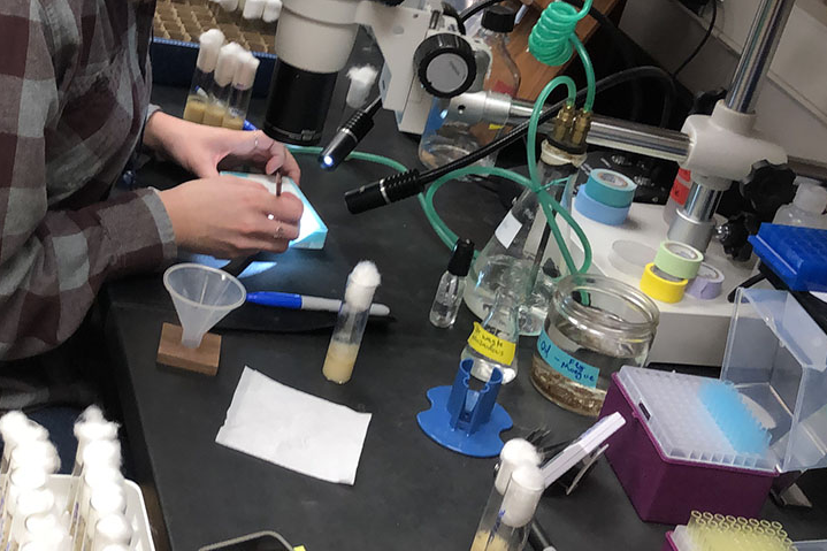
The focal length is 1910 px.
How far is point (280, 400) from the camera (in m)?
1.696
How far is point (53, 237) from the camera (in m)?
1.743
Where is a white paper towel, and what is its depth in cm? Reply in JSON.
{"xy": [293, 428], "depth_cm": 166.4}
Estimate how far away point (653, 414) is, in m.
1.647
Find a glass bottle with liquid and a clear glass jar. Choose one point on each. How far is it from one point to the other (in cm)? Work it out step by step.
Glass bottle with liquid: at (523, 247), depth ≈ 194.1 cm
Clear glass jar: at (591, 341), depth ≈ 177.0 cm
Offset across the image ≈ 7.8 cm
Depth offset = 194.1 - 177.0 = 17.1 cm
Distance = √(offset across the image² + depth offset²) = √(7.8² + 17.1²) = 18.8 cm
